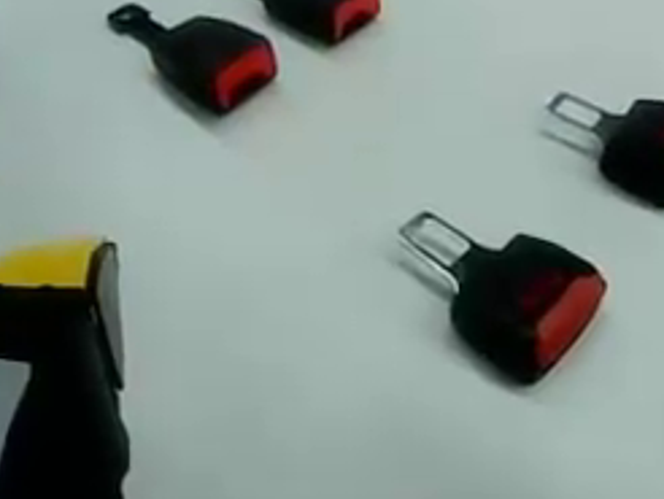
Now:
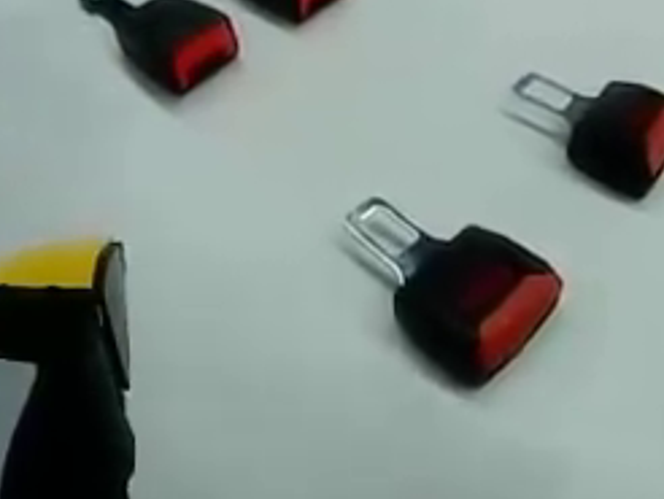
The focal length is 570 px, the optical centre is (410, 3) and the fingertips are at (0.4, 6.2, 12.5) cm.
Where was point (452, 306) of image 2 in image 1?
[510, 308]
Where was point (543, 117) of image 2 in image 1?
[576, 134]
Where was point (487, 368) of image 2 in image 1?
[541, 365]
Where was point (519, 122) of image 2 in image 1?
[553, 139]
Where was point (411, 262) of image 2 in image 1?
[464, 271]
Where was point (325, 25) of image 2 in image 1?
[358, 47]
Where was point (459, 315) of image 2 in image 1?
[518, 316]
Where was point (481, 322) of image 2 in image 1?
[538, 322]
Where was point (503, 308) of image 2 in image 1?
[556, 309]
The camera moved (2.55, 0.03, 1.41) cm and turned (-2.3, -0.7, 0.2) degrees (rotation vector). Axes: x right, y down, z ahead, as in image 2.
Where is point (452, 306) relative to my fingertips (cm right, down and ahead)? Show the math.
In image 1: (510, 308)
Lens distortion: too large to triangulate
Estimated depth ~ 18.2 cm
Right of the camera ~ 1.5 cm
Down from the camera ~ 10.8 cm
From the fingertips = (right, down, depth) - fingertips = (1.5, 10.8, 18.2) - (0.4, 6.2, 12.5) = (1.1, 4.6, 5.7) cm
Between the fingers? no
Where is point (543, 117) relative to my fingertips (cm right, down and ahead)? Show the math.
In image 1: (576, 134)
Lens distortion: small
Corrected for the turn = (576, 134) rotated by (2.3, 0.7, -0.2) degrees = (583, 110)
Disparity in x = 583 - 543 = 40 px
Pixels from centre = 583 - 410 = 173 px
Depth = (focal length * move right - pixels from centre * move ahead) / disparity = (570 * 2.55 - 173 * 1.41) / 40 = (1453.5 - 243.93) / 40 = 1209.57 / 40 = 30.2 cm
Right of the camera ~ 7.3 cm
Down from the camera ~ 6.3 cm
From the fingertips = (right, down, depth) - fingertips = (7.3, 6.3, 30.2) - (0.4, 6.2, 12.5) = (6.9, 0.1, 17.7) cm
Between the fingers? no
